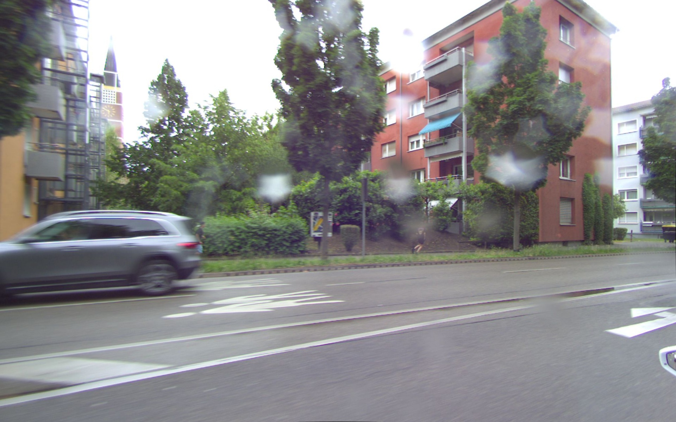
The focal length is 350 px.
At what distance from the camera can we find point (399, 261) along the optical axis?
42.2 feet

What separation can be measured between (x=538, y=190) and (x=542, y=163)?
4.04 meters

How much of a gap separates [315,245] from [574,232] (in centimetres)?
1789

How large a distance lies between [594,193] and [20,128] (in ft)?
98.6

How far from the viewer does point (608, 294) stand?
683 centimetres

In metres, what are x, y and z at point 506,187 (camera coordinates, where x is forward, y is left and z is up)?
(16.89, -8.08, 1.19)

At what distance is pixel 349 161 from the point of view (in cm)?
1208

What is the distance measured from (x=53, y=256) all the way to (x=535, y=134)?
16.8 metres

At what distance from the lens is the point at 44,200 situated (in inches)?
692

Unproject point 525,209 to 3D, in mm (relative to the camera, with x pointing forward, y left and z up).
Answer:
(19582, -10416, 247)

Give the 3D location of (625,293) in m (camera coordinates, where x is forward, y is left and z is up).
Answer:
(6.99, -5.75, -1.55)

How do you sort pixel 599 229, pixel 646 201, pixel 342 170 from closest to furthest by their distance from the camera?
1. pixel 342 170
2. pixel 599 229
3. pixel 646 201

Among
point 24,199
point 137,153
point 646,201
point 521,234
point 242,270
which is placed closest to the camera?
point 242,270

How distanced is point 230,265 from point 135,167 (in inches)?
1091

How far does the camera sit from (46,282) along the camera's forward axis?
6.23m

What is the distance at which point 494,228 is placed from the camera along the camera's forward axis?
61.9ft

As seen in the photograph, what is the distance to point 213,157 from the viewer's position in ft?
81.0

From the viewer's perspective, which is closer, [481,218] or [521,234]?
[481,218]

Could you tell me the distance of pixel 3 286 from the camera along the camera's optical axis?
598 cm

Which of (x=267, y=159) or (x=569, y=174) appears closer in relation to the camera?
(x=569, y=174)

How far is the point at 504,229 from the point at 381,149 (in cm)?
1526

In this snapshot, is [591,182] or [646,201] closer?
[591,182]

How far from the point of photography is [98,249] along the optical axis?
21.6 feet
